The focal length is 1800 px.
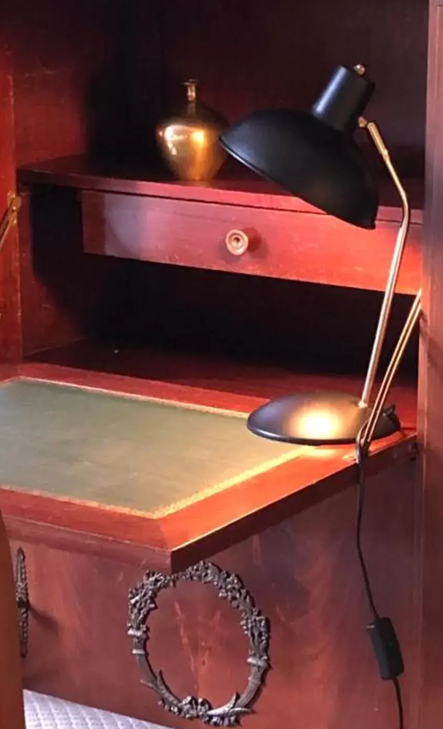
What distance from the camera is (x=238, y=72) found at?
2.29 m

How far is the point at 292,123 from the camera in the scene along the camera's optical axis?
5.79 ft

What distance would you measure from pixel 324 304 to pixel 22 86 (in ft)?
1.53

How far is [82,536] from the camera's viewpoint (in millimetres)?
1603

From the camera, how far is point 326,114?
1789 mm

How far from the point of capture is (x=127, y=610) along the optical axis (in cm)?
216

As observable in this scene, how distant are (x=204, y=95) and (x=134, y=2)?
0.16m

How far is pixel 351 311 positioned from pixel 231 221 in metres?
0.29

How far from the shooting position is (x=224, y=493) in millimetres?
1694

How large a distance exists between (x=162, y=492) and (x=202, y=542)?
14 centimetres

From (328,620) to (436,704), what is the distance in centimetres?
16

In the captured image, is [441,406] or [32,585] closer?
[441,406]

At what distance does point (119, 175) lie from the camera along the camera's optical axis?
2.15 meters

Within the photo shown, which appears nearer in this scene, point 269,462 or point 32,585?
point 269,462

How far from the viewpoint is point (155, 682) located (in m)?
2.15

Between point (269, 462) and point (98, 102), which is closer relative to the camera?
point (269, 462)

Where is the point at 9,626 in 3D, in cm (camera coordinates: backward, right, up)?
(-153, -18, -22)

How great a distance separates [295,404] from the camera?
1.89 metres

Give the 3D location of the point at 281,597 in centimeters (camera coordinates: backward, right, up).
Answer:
(-206, 7, -27)

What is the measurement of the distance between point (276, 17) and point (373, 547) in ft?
2.27

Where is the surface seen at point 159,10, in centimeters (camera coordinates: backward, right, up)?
(-233, -8, 45)
